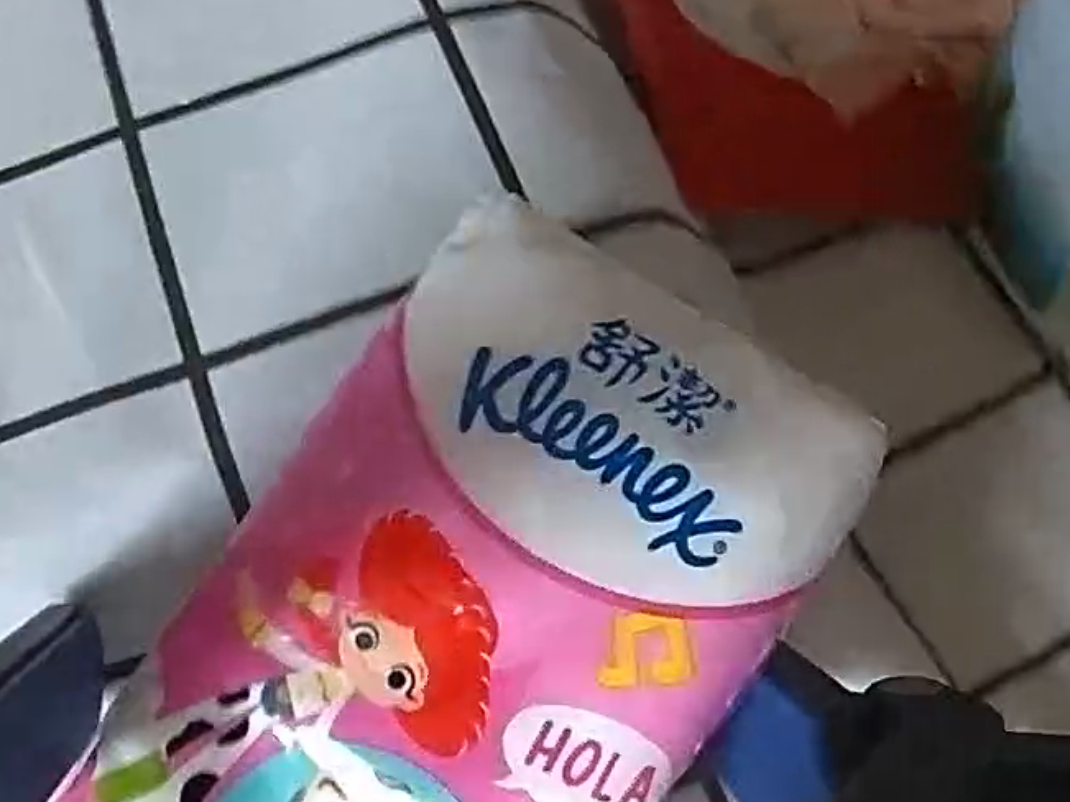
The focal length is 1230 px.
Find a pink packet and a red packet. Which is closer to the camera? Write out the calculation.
Pink packet: pixel (562, 507), depth ~ 11.4 cm
Red packet: pixel (755, 143), depth ~ 19.7 cm
Comparison: 11.4 < 19.7
Closer to the camera: pink packet
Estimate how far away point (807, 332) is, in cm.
18.9
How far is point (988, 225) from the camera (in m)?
0.192
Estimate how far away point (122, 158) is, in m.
0.161
